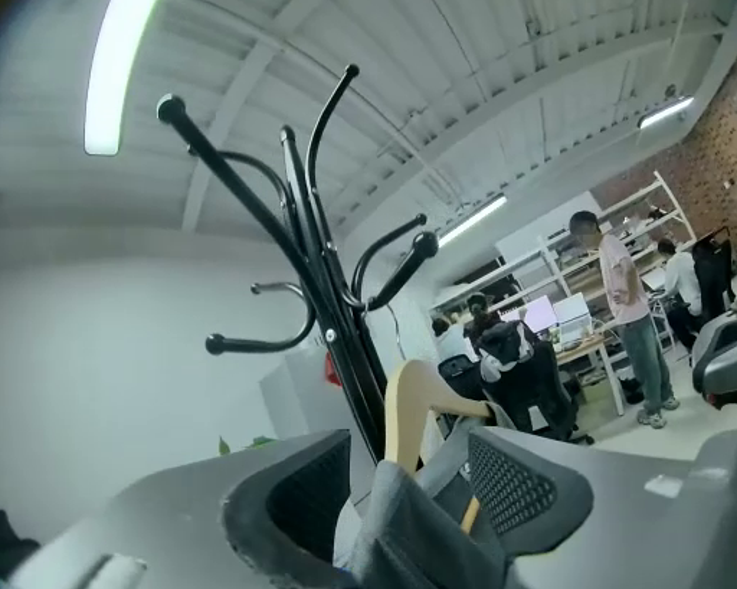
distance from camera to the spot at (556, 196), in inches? 89.0 in
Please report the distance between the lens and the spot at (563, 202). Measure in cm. 221.7 cm
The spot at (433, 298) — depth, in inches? 137.0 in
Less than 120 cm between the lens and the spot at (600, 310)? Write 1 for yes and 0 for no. 0
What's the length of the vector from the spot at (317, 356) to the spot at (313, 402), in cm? 23.9 cm
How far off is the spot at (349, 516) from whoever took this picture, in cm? 45.1 cm
